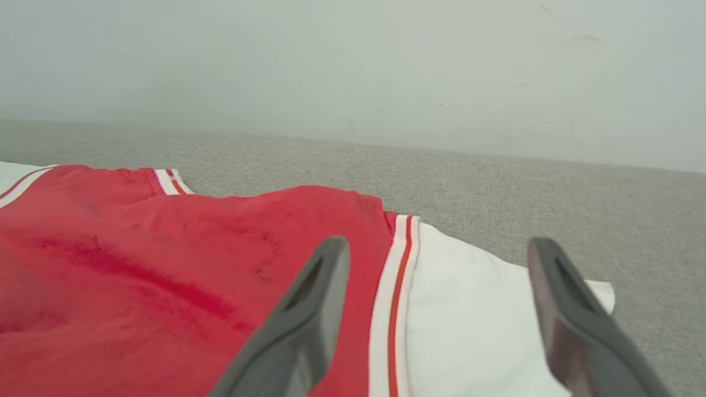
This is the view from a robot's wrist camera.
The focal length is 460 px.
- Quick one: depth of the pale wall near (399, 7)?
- 19.8 in
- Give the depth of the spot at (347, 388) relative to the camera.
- 7.3 in
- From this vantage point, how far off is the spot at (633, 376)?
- 2.5 in
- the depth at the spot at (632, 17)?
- 17.1 in
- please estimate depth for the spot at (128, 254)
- 9.7 in
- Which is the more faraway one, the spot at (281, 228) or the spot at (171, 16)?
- the spot at (171, 16)
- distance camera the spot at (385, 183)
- 14.0 in
